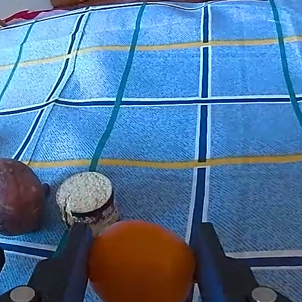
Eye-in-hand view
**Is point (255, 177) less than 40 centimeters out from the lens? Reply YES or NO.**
YES

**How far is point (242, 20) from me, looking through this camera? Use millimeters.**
330

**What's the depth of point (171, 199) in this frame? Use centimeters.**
20.4

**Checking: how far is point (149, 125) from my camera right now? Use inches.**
10.7

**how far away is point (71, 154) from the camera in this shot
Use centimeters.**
25.3

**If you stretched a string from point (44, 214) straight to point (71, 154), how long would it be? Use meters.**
0.059

